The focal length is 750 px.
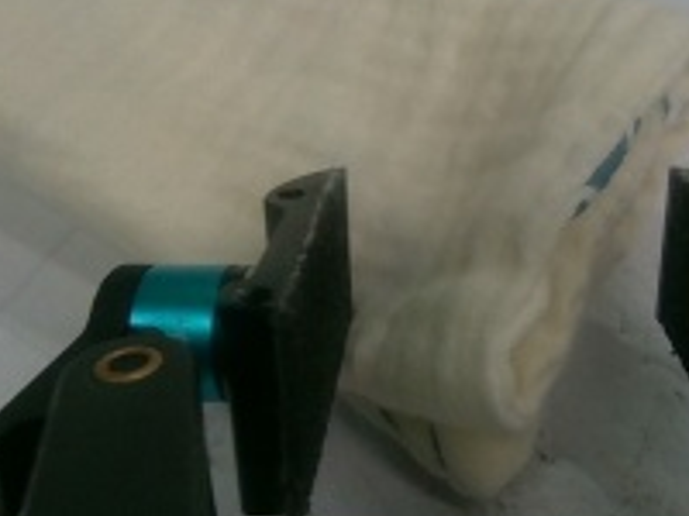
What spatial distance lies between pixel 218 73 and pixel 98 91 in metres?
0.017

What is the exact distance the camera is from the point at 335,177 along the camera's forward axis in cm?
8.8

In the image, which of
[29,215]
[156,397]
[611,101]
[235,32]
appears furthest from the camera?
[29,215]

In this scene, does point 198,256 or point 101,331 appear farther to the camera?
point 198,256

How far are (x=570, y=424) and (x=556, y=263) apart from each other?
0.110 ft

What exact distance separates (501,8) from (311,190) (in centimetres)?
3.9

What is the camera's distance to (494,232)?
0.081 m

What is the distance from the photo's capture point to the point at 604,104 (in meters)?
0.084

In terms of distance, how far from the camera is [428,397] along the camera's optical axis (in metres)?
0.079

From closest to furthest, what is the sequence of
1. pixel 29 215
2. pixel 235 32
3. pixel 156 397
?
pixel 156 397
pixel 235 32
pixel 29 215

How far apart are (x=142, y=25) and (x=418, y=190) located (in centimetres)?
5.2

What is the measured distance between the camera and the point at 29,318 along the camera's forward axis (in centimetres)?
12.2

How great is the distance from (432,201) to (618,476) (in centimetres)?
4.5

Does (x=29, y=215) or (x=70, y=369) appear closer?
(x=70, y=369)

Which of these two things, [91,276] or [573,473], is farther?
[91,276]

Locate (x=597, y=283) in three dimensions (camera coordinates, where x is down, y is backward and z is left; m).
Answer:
(0.004, -0.106, -0.037)

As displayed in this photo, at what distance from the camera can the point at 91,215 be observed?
0.338 ft

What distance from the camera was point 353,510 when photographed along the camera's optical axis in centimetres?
10.1

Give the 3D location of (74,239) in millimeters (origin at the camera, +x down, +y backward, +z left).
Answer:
(-3, -127, 43)

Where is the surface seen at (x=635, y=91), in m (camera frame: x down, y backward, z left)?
(-0.020, -0.084, -0.034)

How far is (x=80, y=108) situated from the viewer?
106 millimetres

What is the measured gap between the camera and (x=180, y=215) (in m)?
0.098
